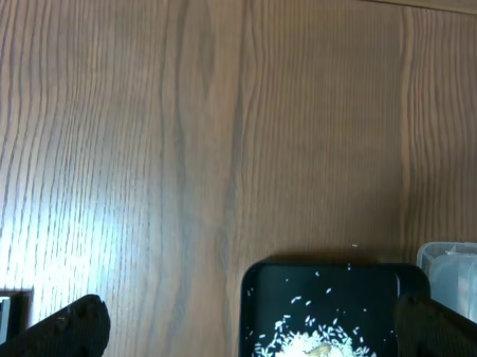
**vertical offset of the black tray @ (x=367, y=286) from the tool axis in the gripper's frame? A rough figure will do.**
Down by 0.18m.

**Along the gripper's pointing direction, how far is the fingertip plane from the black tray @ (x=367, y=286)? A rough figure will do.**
0.22m.

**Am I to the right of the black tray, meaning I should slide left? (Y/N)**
N.

